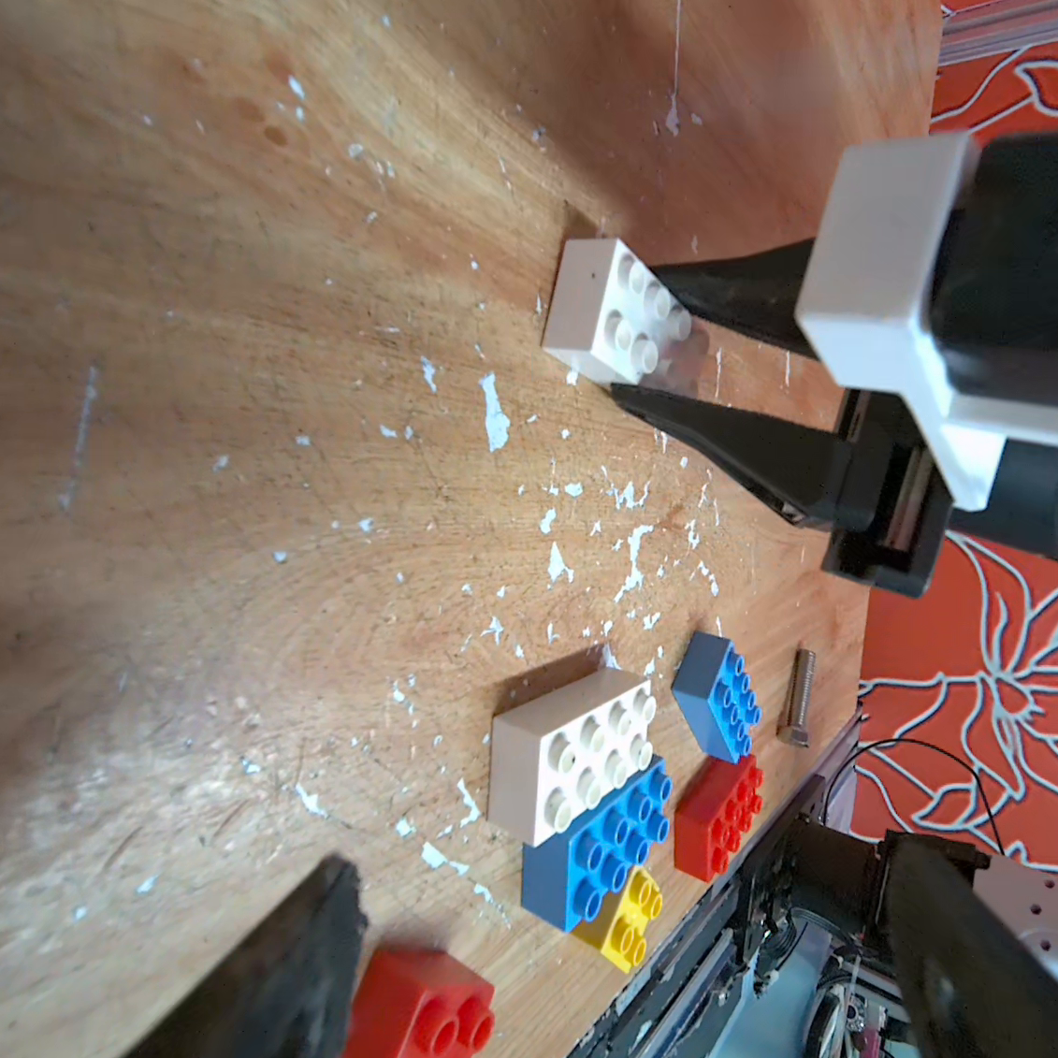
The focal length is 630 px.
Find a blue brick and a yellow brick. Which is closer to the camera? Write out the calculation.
Blue brick: at (584, 862), depth ≈ 19.7 cm
Yellow brick: at (615, 932), depth ≈ 22.7 cm
Comparison: 19.7 < 22.7
Closer to the camera: blue brick
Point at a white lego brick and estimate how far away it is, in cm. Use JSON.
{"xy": [571, 745], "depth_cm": 18.6}
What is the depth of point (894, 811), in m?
0.743
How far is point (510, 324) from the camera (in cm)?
17.4
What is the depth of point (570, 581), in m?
0.212
